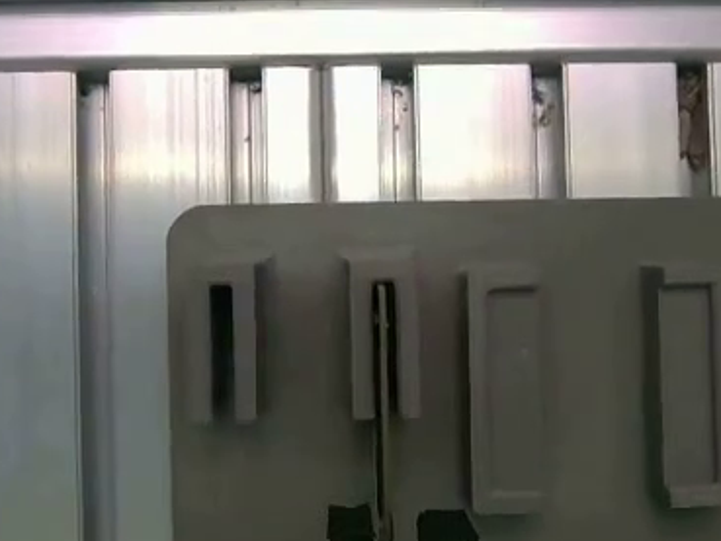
Work out how far the surface at [473, 168] is from the camera's viewpoint. Answer in a sentence.
In camera coordinates, the surface at [473, 168] has a depth of 20.3 cm.
camera to the grey holder plate located at [563, 268] distance pls
Answer in a sentence.
Seen from the camera, the grey holder plate located at [563, 268] lies at a depth of 19.7 cm.
I'd like the distance from the camera to the surface at [94, 290]. Answer in a sentence.
The depth of the surface at [94, 290] is 20.0 cm.
What's the z-distance of the surface at [342, 137] from the camera? Answer in a sentence.
The surface at [342, 137] has a depth from the camera of 20.3 cm.
